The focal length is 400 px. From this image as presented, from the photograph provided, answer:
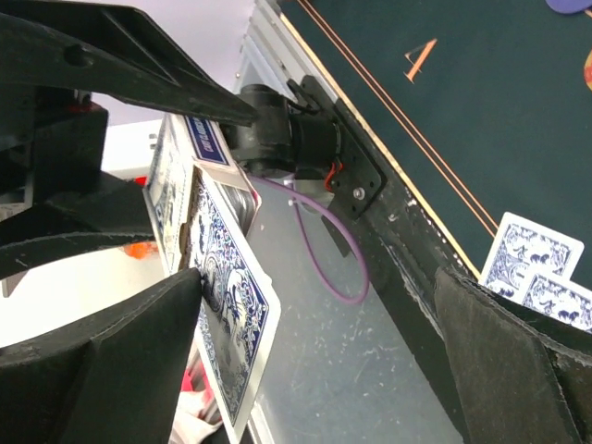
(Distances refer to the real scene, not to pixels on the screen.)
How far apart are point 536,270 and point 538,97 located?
0.132 meters

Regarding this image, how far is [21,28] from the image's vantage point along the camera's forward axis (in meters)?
0.137

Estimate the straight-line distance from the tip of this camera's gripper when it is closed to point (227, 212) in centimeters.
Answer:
4.6

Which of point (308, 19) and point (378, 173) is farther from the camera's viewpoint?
point (308, 19)

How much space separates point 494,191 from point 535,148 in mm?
47

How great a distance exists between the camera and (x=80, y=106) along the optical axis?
20.3cm

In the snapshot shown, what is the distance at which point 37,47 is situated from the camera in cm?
14.2

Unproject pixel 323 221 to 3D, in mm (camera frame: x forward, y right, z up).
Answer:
(521, 36, 1)

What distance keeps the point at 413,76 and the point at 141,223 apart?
0.300 meters

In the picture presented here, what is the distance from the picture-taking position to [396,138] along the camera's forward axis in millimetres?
413

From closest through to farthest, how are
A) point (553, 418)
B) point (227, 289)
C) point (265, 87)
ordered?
point (553, 418) → point (227, 289) → point (265, 87)

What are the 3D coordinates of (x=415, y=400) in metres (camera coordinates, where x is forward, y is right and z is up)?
(0.407, 0.125, -0.186)

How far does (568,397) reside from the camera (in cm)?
6.4

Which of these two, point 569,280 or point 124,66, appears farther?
point 569,280

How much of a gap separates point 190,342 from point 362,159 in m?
0.350

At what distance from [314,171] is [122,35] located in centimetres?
31.1

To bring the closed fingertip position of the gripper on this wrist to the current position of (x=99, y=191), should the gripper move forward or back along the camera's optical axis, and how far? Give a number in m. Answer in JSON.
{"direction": "forward", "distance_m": 0.065}

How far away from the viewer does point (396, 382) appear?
0.429 meters

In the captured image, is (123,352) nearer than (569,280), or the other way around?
(123,352)

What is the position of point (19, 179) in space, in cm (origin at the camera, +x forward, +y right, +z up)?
(19.0, -12.6, 1.9)

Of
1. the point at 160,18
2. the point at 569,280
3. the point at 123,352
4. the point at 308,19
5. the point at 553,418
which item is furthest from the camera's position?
the point at 160,18

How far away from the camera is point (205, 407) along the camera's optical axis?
88.0 cm

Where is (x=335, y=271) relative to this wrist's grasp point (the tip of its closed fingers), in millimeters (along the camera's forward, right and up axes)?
(360, 43, -35)

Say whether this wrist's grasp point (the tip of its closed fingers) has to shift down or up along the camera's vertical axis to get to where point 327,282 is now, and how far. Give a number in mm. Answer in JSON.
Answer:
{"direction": "down", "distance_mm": 50}

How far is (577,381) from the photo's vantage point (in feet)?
0.202

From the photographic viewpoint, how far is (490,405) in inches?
3.72

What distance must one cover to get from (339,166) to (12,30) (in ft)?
1.212
